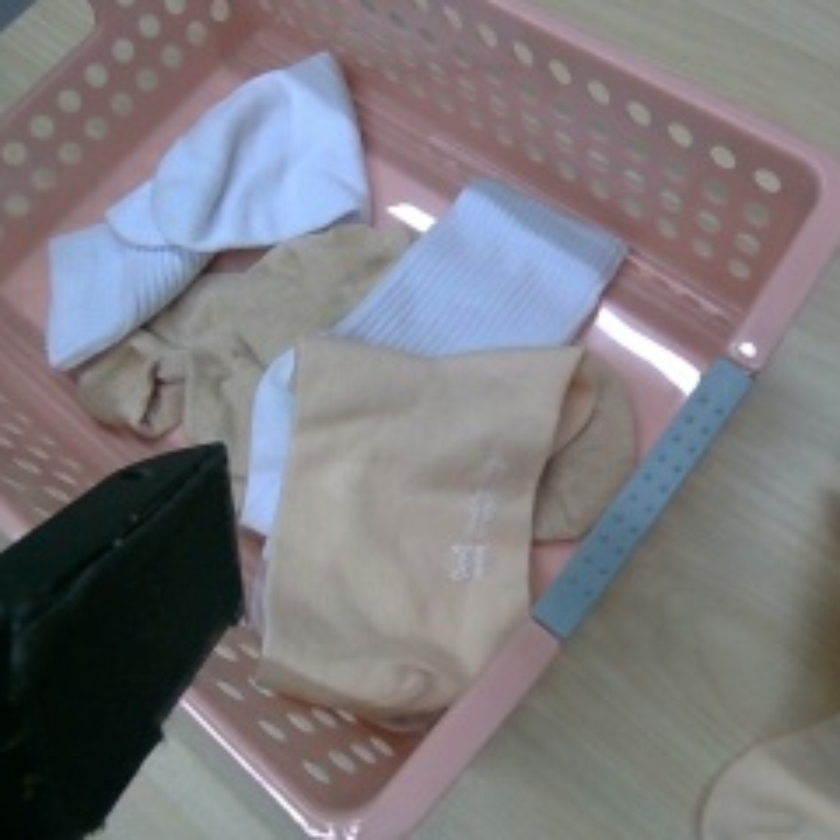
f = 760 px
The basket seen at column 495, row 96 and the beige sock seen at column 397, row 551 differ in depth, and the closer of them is the beige sock.
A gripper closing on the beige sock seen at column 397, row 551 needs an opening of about 3.1 inches.
